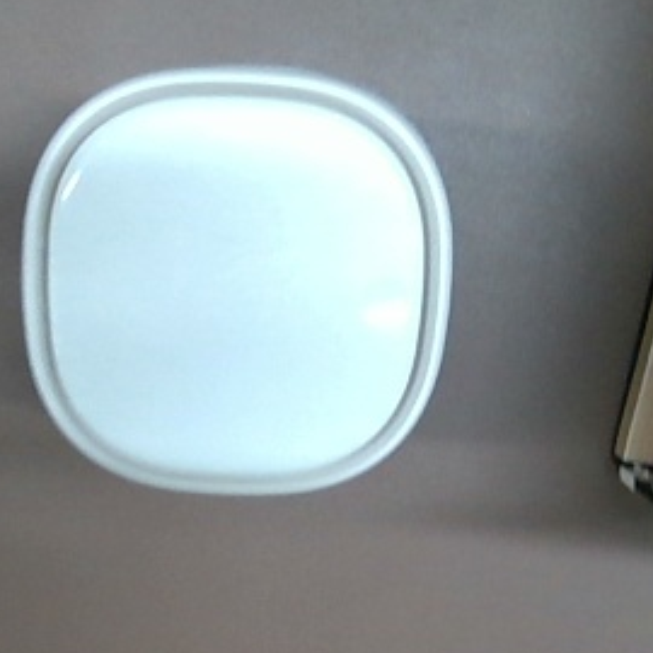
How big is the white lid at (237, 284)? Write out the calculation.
Physical size ≈ 13.1 cm
Edge pixels: (237, 68), (237, 492)
Size in pixels = 492 − 68 = 424 px
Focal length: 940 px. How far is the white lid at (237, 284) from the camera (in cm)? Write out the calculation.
Depth = focal length × physical size / size in pixels = 940 × 13.1 / 424 = 29.0 cm
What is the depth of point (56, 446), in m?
0.44
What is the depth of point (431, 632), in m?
0.47
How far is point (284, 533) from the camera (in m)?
0.46
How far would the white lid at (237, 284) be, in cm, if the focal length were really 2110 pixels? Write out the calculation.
Depth = focal length × physical size / size in pixels = 2110 × 13.1 / 424 = 65.2 cm
